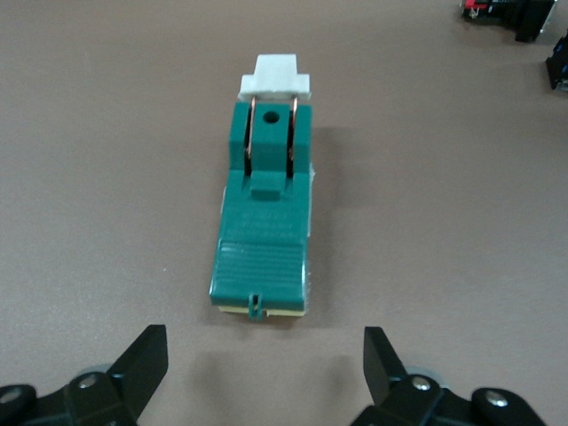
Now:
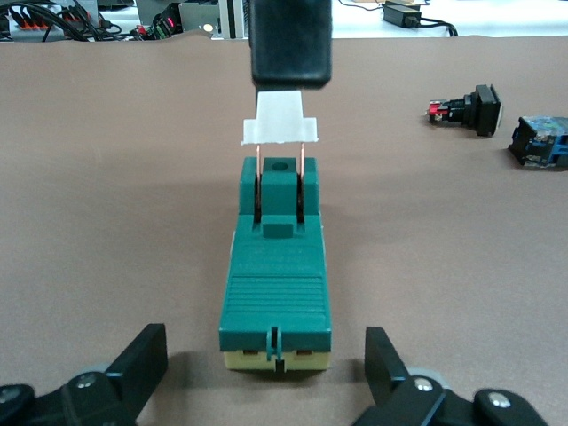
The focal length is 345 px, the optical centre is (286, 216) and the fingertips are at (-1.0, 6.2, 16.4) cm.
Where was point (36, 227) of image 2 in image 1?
[39, 158]
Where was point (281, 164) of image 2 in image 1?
[273, 114]
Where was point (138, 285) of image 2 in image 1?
[141, 228]
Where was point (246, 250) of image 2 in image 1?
[234, 213]
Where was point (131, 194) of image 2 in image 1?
[126, 117]
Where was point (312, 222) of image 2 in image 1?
[301, 180]
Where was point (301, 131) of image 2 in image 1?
[294, 84]
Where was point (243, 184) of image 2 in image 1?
[233, 141]
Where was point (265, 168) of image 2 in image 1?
[257, 118]
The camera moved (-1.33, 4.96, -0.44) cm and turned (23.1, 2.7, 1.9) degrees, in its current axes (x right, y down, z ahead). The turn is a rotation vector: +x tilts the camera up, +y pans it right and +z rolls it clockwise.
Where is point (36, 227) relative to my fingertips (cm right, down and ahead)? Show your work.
Same point in image 1: (39, 158)
Lens distortion: small
With the camera's turn undone = (39, 158) rotated by (-23.1, -2.7, -1.9) degrees = (9, 309)
Disparity in y = 309 - 227 = 82 px
Pixels from centre = 309 - 216 = 93 px
Depth = (focal length × move down - pixels from centre × move ahead) / disparity = (345 × 4.96 - 93 × (-0.44)) / 82 = (1711.2 - (-40.92)) / 82 = 1752.12 / 82 = 21.4 cm
Right of the camera ≈ -15.7 cm
Down from the camera ≈ 0.7 cm
From the fingertips = (right, down, depth) - fingertips = (-15.7, 0.7, 21.4) - (-1.0, 6.2, 16.4) = (-14.7, -5.5, 5.0) cm
Would closing now pinch that exact spot? no
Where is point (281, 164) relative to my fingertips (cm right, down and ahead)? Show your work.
Same point in image 1: (273, 114)
Lens distortion: small
With the camera's turn undone = (273, 114) rotated by (-23.1, -2.7, -1.9) degrees = (256, 257)
Disparity in y = 257 - 164 = 93 px
Pixels from centre = 257 - 216 = 41 px
Depth = (focal length × move down - pixels from centre × move ahead) / disparity = (345 × 4.96 - 41 × (-0.44)) / 93 = (1711.2 - (-18.04)) / 93 = 1729.24 / 93 = 18.6 cm
Right of the camera = (x - centre x) × depth / focal length = (281 - 286) × 18.6 / 345 = -0.3 cm
Down from the camera = (y - centre y) × depth / focal length = (164 - 216) × 18.6 / 345 = -2.8 cm
From the fingertips = (right, down, depth) - fingertips = (-0.3, -2.8, 18.6) - (-1.0, 6.2, 16.4) = (0.7, -9.0, 2.2) cm
Would closing now pinch that exact spot? no
